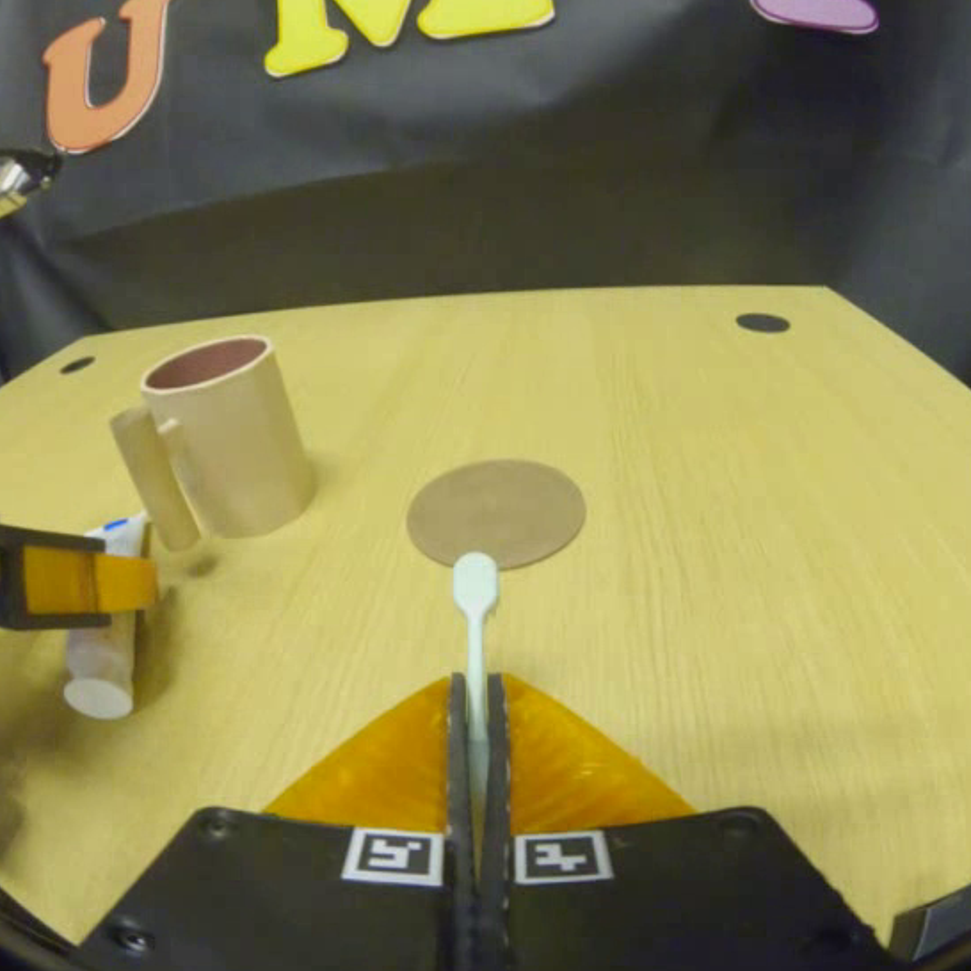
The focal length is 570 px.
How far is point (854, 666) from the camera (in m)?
0.167
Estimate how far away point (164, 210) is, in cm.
67.9
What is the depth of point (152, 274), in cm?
73.2
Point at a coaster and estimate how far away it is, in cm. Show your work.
Location: (497, 513)
Opposite edges: (406, 514), (585, 514)
Size in the image = 585 - 406 = 179 px
Real size ≈ 9.3 cm
Depth = focal length × real size / size in the image = 570 × 9.3 / 179 = 29.6 cm
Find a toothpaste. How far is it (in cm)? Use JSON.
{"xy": [105, 651], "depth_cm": 17.5}
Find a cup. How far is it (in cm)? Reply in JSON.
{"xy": [224, 438], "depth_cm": 26.0}
